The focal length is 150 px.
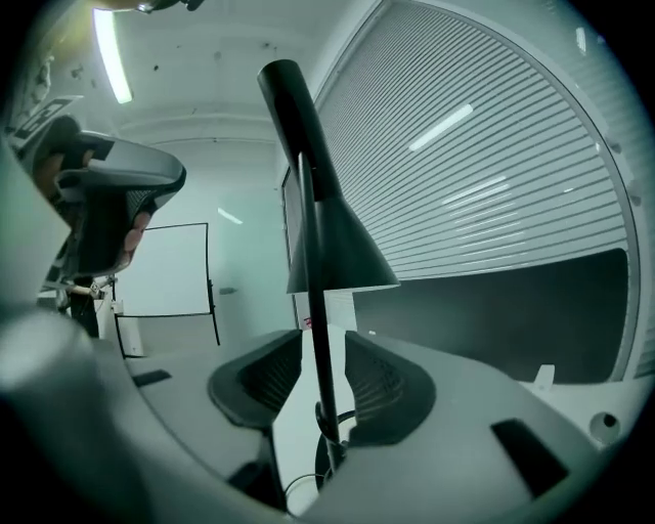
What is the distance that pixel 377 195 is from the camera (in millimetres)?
555

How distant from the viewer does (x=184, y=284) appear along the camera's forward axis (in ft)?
3.70

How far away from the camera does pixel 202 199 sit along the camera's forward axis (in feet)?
5.30

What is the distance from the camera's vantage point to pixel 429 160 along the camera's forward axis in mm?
356

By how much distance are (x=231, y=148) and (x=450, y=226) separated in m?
2.88

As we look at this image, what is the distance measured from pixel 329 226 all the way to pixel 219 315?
1.93m

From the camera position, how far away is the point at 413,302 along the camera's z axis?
419mm

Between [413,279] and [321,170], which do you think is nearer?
[321,170]

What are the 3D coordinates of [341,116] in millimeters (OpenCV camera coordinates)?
(75, -798, 680)

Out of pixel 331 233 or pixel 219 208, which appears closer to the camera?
pixel 331 233

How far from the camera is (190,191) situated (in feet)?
5.14

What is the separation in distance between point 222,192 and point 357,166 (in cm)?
193.6

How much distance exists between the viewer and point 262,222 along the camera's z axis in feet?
6.04

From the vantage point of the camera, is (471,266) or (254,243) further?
(254,243)

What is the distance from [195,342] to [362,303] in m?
1.93

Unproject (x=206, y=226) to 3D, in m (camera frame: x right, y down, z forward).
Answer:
(-1.191, -0.316, 1.270)

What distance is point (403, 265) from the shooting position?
47.8 cm

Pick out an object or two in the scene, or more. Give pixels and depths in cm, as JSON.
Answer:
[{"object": "shade", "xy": [332, 246], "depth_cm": 12.8}]
